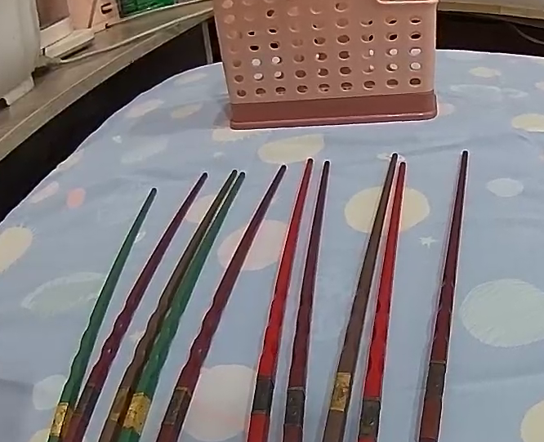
Question: Range to the point at 51,179? Use cm. Tell me briefly.
Answer: Estimated at 48.6 centimetres.

Question: Relative to the camera, is the point at 127,243 farther off than the point at 358,91?
Answer: no

Question: Range to the point at 185,2? Use cm. Answer in a sentence.
Answer: The camera is 88.1 centimetres from the point at 185,2.

Question: depth from camera for the point at 222,272
Use cm. Answer in a sentence.
Answer: It's about 29.4 centimetres away.

